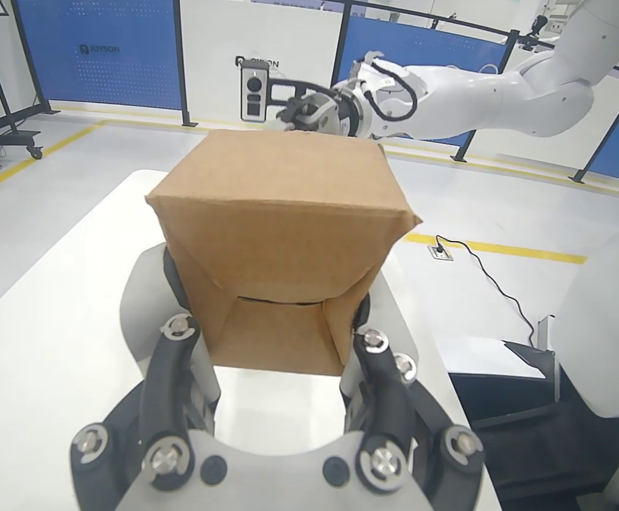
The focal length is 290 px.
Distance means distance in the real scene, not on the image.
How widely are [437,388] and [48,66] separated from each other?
4040mm

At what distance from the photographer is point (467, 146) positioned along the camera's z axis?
3.196m

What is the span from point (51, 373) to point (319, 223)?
0.360 meters

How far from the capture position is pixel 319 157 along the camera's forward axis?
104 mm

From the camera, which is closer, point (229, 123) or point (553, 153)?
point (229, 123)

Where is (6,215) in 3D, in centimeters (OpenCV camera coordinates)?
(-166.1, -22.9, 134.6)

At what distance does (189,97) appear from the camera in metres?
2.778

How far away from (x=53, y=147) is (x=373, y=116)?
283.1 cm

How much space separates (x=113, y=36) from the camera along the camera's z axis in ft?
7.861

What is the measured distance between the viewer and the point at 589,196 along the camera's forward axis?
3.052 metres

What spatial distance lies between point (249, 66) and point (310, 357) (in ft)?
1.158

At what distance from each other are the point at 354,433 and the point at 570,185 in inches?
168.39

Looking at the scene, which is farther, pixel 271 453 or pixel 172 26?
pixel 172 26

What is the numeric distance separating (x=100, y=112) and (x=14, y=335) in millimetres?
3570

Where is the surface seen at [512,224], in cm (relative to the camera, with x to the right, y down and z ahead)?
(150.7, -22.9, 224.8)

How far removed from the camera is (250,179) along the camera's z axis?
8.6 centimetres

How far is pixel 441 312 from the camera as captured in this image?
4.611 feet

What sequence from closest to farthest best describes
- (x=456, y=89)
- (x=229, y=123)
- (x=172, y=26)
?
(x=456, y=89), (x=172, y=26), (x=229, y=123)

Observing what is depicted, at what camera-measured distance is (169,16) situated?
2344 mm

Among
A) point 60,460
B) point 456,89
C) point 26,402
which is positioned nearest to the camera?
point 60,460

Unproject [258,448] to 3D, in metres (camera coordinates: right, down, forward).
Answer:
(-0.048, 0.186, 0.261)

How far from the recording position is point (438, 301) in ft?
4.767

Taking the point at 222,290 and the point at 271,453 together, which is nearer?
the point at 222,290
